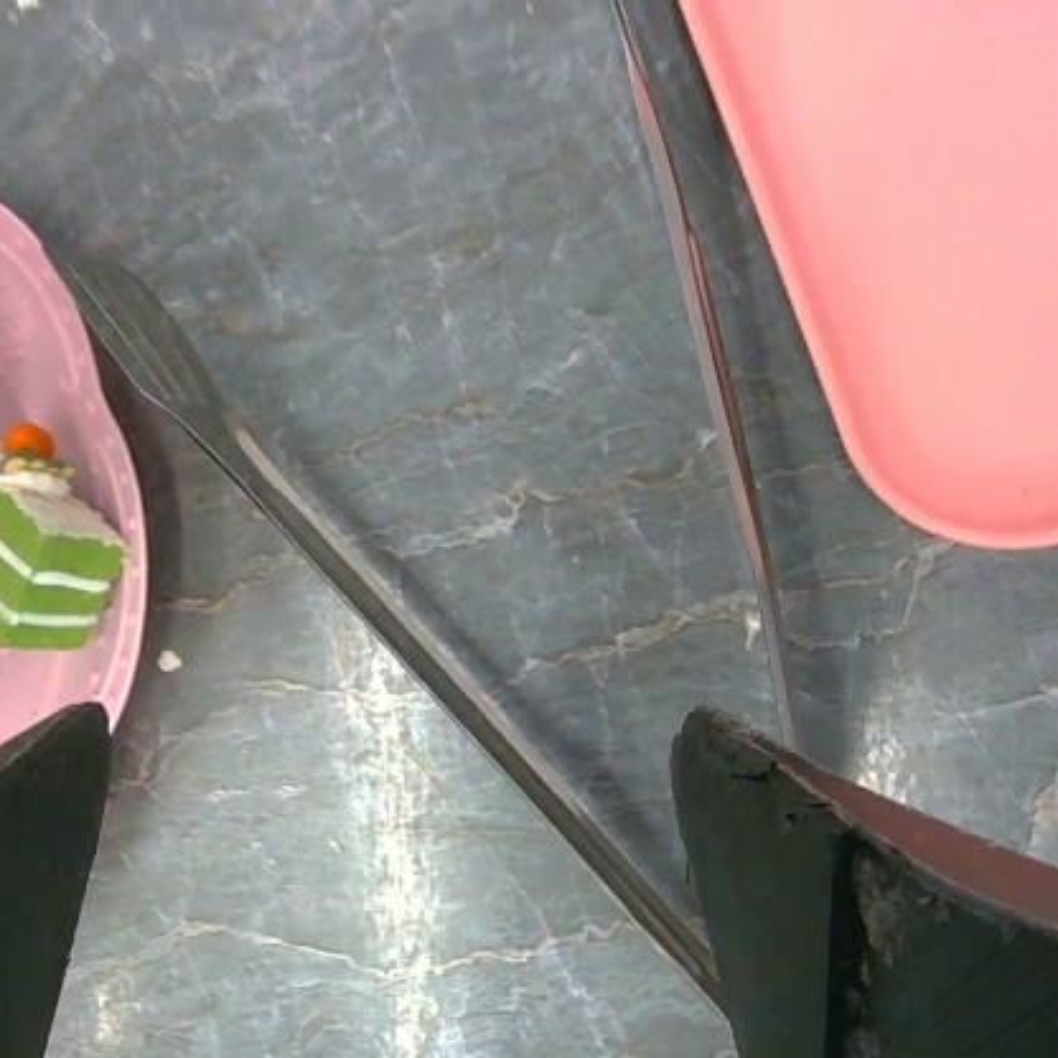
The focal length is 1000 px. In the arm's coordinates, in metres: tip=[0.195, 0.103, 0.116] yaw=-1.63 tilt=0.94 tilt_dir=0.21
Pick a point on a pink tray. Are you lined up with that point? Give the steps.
Pink tray: at (982, 176)
Going straight down, the gripper lands at: (538, 686)
Offset right in the picture ≈ 0.100 m
Offset up in the picture ≈ 0.111 m
Picture right, in the arm's axes = (cos(yaw), sin(yaw)) = (cos(-1.63), sin(-1.63)) = (-0.059, -0.998)
Picture up, in the arm's axes = (-sin(yaw), cos(yaw)) = (0.998, -0.059)
Move = offset right * picture right + offset up * picture up = 0.100 * (-0.059, -0.998) + 0.111 * (0.998, -0.059) = (0.105, -0.106) m
New position = tip + move = (0.195, 0.103) + (0.105, -0.106) = (0.300, -0.003) m
Distance to move = sqrt(0.105^2 + (-0.106)^2) = 0.149 m
Lined up (within 0.02 m)? 0.149 >= 0.02, so no
